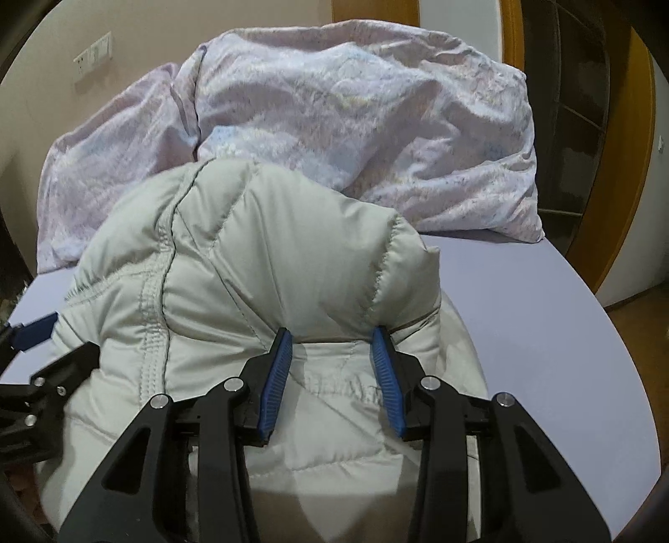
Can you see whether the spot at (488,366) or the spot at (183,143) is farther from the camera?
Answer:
The spot at (183,143).
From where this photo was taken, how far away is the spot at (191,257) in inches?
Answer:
4.3 inches.
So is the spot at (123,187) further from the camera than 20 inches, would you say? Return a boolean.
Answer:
False
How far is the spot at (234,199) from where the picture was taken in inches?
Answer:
4.5 inches.
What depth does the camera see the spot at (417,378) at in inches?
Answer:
3.1 inches.
